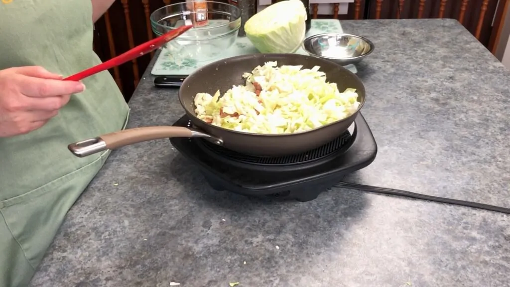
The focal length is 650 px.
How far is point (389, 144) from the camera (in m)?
1.13
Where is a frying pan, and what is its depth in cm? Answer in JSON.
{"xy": [231, 137], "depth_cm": 96.0}
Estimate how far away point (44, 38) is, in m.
1.02
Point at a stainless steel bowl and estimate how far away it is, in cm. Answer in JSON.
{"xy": [338, 47], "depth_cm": 145.4}
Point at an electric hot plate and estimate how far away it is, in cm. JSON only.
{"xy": [284, 168], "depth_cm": 97.5}
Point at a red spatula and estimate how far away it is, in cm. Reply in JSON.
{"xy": [131, 54], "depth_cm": 89.1}
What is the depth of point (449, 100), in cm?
125.9
